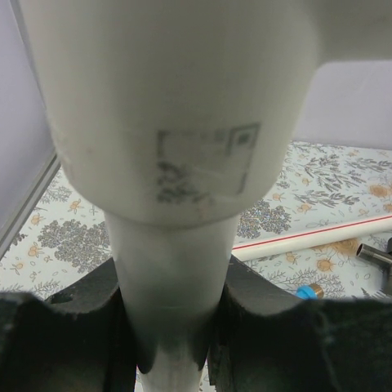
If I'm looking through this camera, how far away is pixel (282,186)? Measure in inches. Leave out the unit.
21.6
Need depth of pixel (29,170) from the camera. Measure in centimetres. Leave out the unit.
58.3
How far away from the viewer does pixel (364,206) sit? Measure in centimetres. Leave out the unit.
52.5
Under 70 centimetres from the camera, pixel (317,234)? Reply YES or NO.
YES
